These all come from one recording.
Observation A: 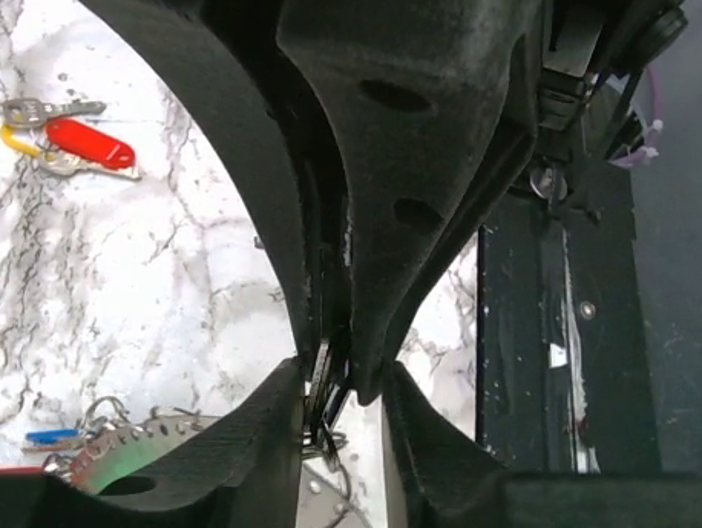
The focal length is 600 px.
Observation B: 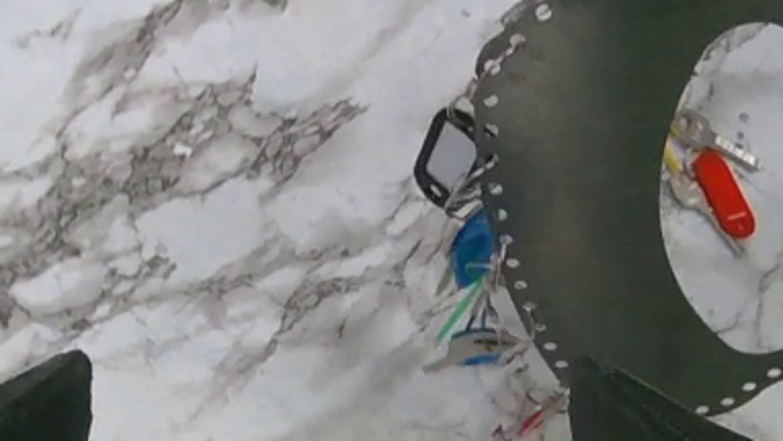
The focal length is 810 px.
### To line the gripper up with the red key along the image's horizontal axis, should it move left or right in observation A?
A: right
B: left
B

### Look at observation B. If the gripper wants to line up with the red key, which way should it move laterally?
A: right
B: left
A

